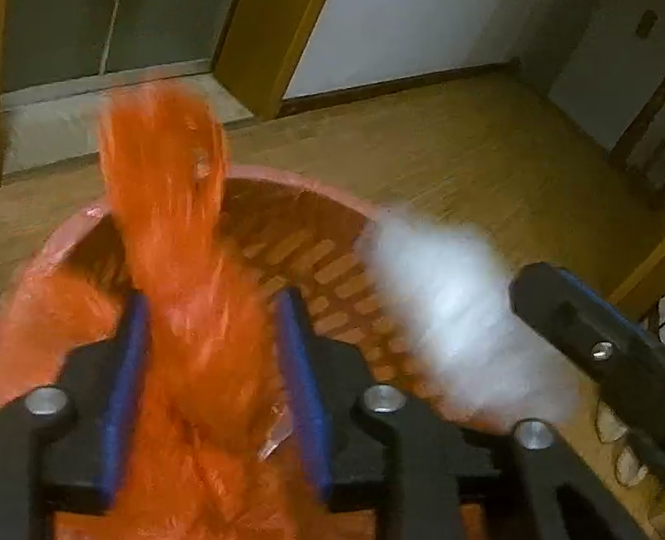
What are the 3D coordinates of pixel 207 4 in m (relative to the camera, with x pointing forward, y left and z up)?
(1.465, 0.383, 0.861)

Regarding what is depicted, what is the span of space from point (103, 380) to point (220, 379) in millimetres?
39

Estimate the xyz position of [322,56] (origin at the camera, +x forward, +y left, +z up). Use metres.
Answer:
(1.673, 0.017, 0.737)

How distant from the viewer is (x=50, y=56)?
3.860ft

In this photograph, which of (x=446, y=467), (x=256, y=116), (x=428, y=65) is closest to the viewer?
(x=446, y=467)

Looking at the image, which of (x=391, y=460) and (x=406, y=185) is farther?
(x=406, y=185)

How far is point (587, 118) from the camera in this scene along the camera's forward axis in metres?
3.956

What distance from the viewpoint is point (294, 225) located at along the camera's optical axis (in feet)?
1.135

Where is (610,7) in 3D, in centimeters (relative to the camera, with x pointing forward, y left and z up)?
(356.2, -257.5, 205.7)

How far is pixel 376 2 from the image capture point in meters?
1.655

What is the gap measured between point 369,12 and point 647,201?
295.2 cm

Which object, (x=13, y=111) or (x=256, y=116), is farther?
(x=256, y=116)

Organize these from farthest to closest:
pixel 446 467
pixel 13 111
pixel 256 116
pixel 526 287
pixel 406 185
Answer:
pixel 406 185, pixel 256 116, pixel 13 111, pixel 526 287, pixel 446 467

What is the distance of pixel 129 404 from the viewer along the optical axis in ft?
0.275

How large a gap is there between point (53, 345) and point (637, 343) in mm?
209

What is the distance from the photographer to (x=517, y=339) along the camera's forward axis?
0.158 metres

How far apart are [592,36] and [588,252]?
261.1 cm

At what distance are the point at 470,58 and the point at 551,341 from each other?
2.989 m

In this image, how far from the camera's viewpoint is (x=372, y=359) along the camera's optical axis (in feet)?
1.253

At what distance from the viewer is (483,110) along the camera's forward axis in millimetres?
2776

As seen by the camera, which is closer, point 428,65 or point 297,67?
point 297,67

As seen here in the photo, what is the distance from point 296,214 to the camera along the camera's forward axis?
33.9 centimetres
